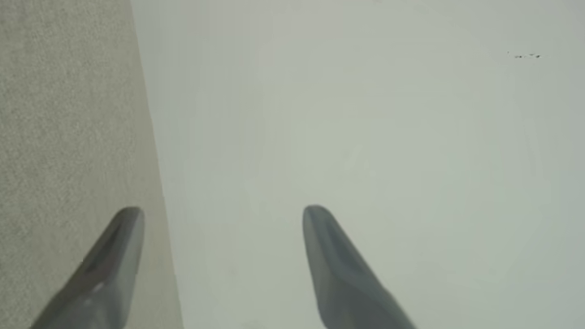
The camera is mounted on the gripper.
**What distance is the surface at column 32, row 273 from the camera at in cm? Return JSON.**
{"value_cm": 17.9}

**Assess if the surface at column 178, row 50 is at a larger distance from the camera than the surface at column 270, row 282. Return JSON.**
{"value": false}

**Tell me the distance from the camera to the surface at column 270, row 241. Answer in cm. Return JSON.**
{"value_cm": 76.5}

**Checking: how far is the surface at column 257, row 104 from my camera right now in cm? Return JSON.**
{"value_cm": 63.5}

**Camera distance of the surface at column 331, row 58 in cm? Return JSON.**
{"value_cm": 60.7}

